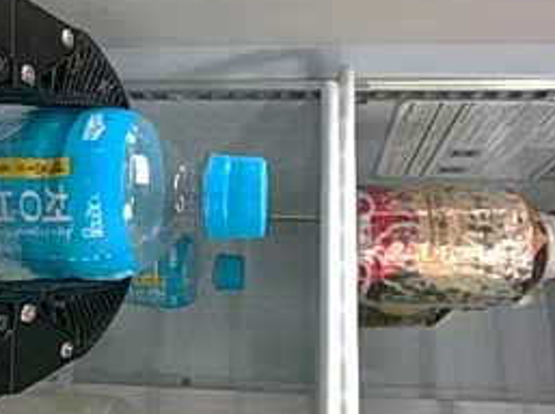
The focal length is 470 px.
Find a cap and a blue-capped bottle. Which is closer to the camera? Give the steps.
Cap: pixel (236, 182), depth ≈ 17.4 cm
Blue-capped bottle: pixel (37, 192), depth ≈ 15.0 cm
Comparison: 15.0 < 17.4
Closer: blue-capped bottle
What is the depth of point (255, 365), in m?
0.531
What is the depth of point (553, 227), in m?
0.239
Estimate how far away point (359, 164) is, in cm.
38.7
